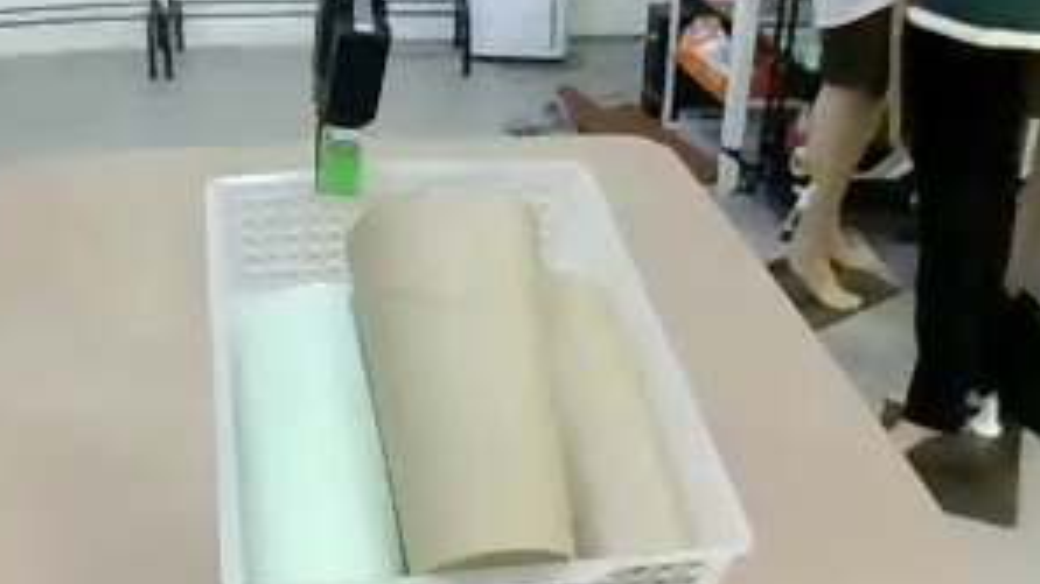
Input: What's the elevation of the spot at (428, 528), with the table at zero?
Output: around 0.087 metres
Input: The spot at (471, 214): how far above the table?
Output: around 0.172 metres
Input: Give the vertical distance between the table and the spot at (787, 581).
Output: around 0.000 metres
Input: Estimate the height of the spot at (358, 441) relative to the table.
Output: around 0.093 metres
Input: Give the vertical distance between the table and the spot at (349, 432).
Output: around 0.094 metres
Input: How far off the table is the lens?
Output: around 0.380 metres
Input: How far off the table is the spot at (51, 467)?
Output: around 0.000 metres
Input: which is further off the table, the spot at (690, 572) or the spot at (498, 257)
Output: the spot at (498, 257)
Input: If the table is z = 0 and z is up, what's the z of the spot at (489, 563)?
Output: around 0.074 metres
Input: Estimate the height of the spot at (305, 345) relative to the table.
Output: around 0.112 metres
